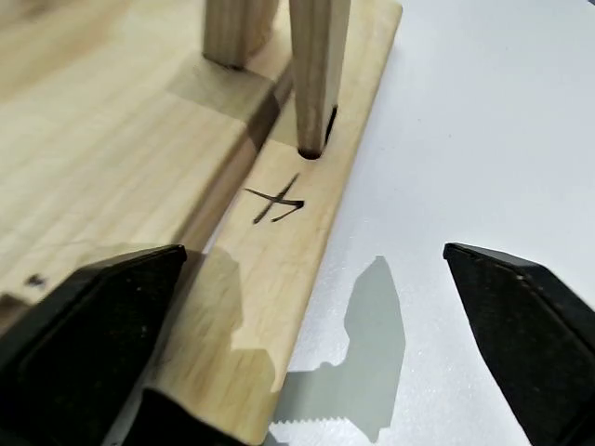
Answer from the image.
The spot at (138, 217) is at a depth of 10 cm.
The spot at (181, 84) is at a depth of 13 cm.
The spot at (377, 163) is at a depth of 15 cm.
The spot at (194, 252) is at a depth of 11 cm.
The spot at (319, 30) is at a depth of 7 cm.
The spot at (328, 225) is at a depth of 10 cm.
